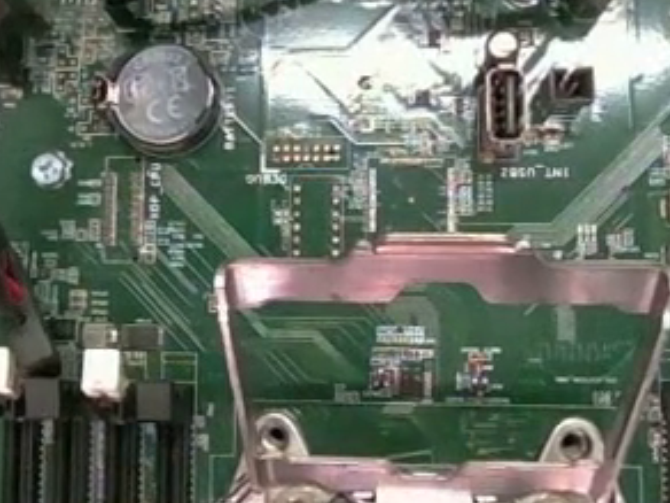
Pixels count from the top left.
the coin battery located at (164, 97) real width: 2 cm.
